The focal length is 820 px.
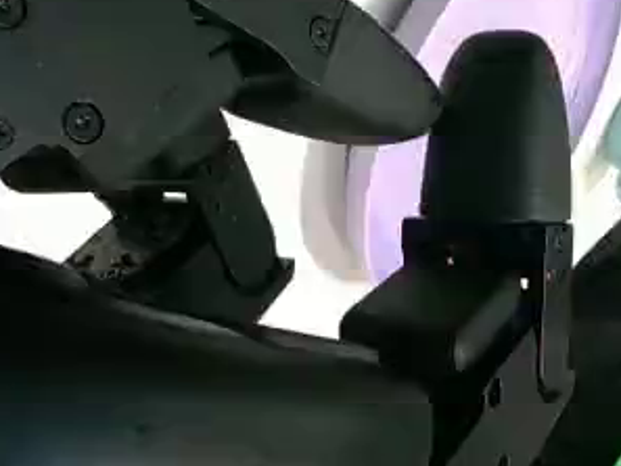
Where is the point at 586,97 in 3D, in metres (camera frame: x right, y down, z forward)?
(0.148, -0.074, 0.425)

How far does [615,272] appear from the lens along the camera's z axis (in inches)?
40.11

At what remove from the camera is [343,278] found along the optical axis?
1.233 feet

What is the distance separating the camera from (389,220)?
0.368 m

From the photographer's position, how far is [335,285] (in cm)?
37.1

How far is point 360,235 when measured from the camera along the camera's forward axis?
0.322m

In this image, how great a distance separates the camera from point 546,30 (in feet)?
1.268

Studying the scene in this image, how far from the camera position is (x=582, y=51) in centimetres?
41.2

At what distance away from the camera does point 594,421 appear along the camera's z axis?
892mm

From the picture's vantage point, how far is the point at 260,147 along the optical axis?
0.936 feet
